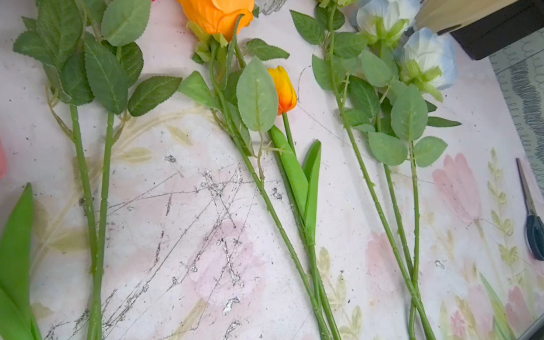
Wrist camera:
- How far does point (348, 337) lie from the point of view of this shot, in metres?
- 0.299 m
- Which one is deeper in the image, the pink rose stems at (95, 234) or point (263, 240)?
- point (263, 240)
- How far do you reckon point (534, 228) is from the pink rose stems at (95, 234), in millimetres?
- 658 mm
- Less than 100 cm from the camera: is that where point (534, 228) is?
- yes
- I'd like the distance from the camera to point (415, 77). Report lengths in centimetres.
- 44.3 cm
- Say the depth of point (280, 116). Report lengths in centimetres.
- 33.3 cm
